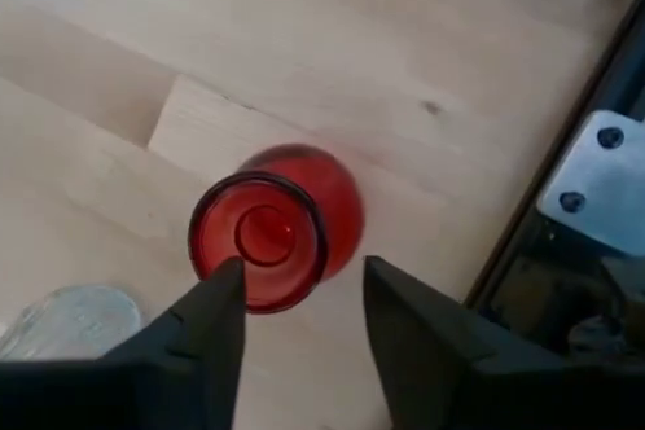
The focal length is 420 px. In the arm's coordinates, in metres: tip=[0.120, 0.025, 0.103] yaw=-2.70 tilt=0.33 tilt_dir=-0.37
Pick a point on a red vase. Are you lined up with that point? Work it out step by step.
Red vase: pixel (275, 227)
Going straight down, the gripper lands at: (319, 256)
Gap right in the image ~ -0.014 m
Gap up in the image ~ 0.008 m
Image right, in the arm's axes = (cos(yaw), sin(yaw)) = (cos(-2.70), sin(-2.70)) = (-0.904, -0.427)
Image up, in the arm's axes = (-sin(yaw), cos(yaw)) = (0.427, -0.904)
Move = gap right * image right + gap up * image up = -0.014 * (-0.904, -0.427) + 0.008 * (0.427, -0.904) = (0.016, -0.001) m
New position = tip + move = (0.120, 0.025) + (0.016, -0.001) = (0.136, 0.024) m
Length of the move = sqrt(0.016**2 + (-0.001)**2) = 0.016 m
Lined up (within 0.02 m)? 0.016 < 0.02, so yes
